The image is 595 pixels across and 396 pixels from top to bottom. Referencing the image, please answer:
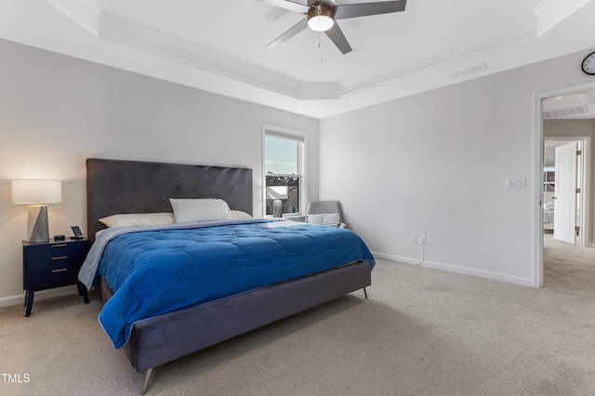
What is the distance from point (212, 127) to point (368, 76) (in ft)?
7.55

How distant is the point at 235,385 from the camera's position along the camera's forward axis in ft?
5.27

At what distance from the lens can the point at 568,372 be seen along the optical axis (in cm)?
170

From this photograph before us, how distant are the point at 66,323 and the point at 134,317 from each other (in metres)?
1.37

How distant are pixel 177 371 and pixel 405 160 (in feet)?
12.6

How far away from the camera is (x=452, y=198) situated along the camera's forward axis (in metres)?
3.86

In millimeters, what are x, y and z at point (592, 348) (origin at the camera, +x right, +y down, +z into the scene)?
(1995, 1015, 1957)

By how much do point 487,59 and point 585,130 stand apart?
160 inches

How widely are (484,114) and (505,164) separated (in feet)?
2.15

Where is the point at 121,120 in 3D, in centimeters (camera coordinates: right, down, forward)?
(-204, -90, 335)

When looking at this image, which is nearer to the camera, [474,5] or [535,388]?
[535,388]

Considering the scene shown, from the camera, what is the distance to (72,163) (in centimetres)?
306

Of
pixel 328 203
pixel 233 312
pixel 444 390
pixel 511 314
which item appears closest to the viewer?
pixel 444 390

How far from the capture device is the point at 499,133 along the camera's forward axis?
346 centimetres

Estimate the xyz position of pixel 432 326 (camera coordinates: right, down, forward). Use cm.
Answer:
(107, 102, 229)

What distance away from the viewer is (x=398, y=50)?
11.0 ft

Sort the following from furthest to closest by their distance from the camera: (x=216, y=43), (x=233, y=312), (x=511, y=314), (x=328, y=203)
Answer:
1. (x=328, y=203)
2. (x=216, y=43)
3. (x=511, y=314)
4. (x=233, y=312)

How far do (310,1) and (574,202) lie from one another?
653 centimetres

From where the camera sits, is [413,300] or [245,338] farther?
[413,300]

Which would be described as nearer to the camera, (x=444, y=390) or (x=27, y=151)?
(x=444, y=390)

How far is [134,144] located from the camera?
3.45 m

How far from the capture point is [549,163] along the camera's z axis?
8609 millimetres

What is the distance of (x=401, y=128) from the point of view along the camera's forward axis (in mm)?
4383
